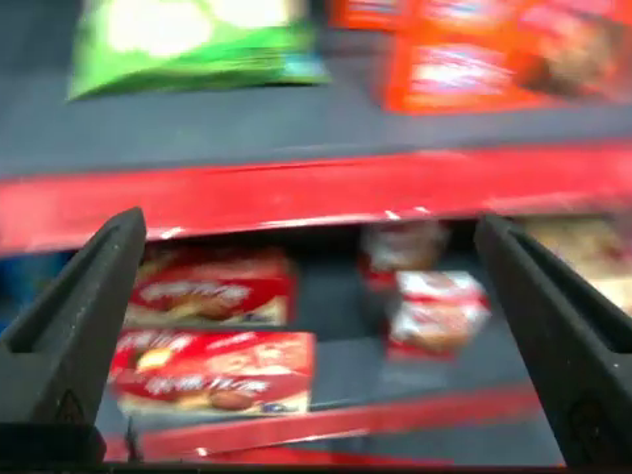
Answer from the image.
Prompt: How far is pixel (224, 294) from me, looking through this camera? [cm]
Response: Around 62.3 centimetres.

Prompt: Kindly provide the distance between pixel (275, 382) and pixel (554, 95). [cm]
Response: Straight line: 41.0 centimetres.

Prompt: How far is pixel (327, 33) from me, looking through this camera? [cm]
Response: Roughly 38.9 centimetres from the viewpoint.

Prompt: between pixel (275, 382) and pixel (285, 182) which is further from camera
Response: Pixel (275, 382).

